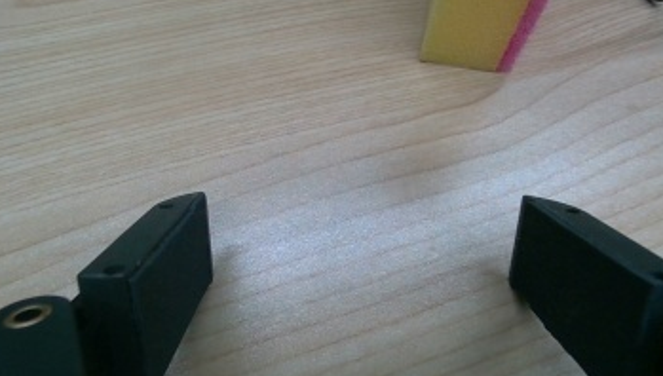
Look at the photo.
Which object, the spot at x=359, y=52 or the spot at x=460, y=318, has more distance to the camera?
spot at x=359, y=52
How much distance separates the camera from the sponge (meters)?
0.124
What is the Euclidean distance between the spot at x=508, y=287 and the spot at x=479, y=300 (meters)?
0.008
